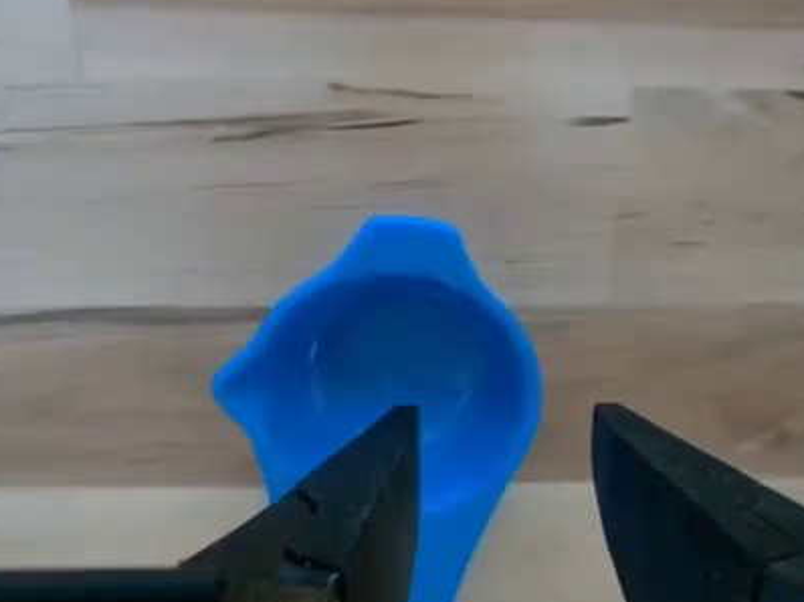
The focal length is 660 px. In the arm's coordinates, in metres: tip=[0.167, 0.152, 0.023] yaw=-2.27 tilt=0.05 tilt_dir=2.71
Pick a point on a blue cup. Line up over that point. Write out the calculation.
Blue cup: at (382, 386)
Going straight down, the gripper lands at: (506, 383)
Gap right in the picture ≈ -0.025 m
Gap up in the picture ≈ -0.005 m
Picture right, in the arm's axes = (cos(yaw), sin(yaw)) = (cos(-2.27), sin(-2.27)) = (-0.644, -0.765)
Picture up, in the arm's axes = (-sin(yaw), cos(yaw)) = (0.765, -0.644)
Move = gap right × picture right + gap up × picture up = -0.025 × (-0.644, -0.765) + (-0.005) × (0.765, -0.644) = (0.012, 0.022) m
New position = tip + move = (0.167, 0.152) + (0.012, 0.022) = (0.179, 0.174) m
Length of the move = √(0.012² + 0.022²) = 0.025 m
Lined up before moving (within 0.02 m)? 0.025 ≥ 0.02, so no
